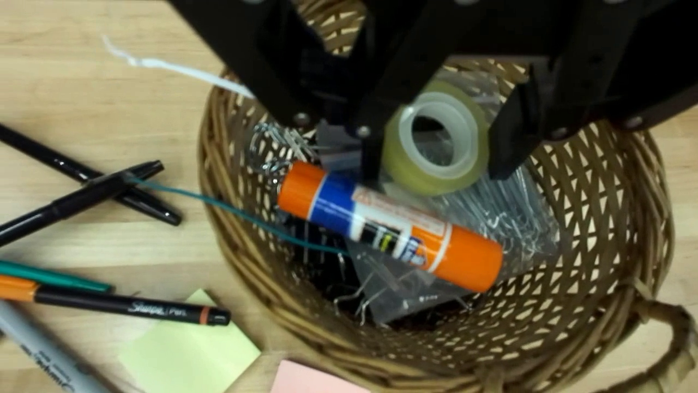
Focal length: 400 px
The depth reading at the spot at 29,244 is 23.5cm.
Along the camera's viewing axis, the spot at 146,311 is 22.6cm out.
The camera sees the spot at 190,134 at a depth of 26.8cm.
